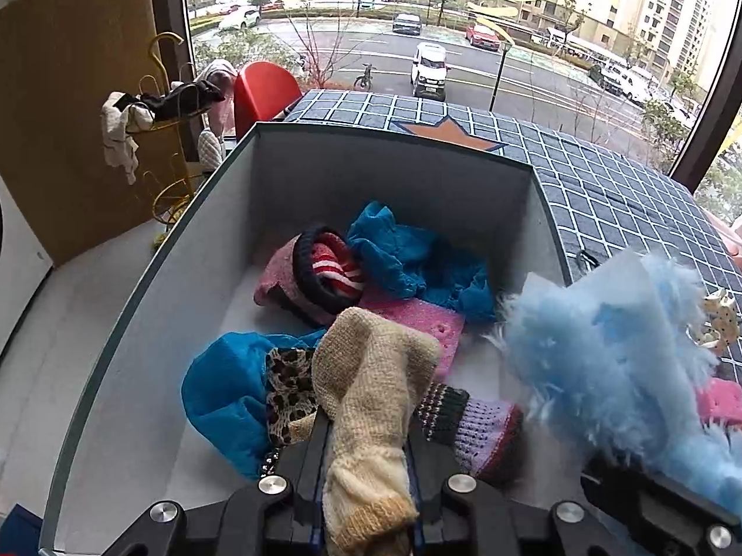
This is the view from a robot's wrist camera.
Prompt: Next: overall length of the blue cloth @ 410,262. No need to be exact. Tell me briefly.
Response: Best guess, 113 mm.

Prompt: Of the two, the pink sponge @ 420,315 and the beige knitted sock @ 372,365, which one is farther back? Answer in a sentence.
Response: It's the pink sponge.

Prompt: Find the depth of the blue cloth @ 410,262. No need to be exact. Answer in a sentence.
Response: It's roughly 236 mm from the lens.

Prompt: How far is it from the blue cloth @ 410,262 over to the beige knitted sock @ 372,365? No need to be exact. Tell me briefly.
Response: Straight line: 148 mm.

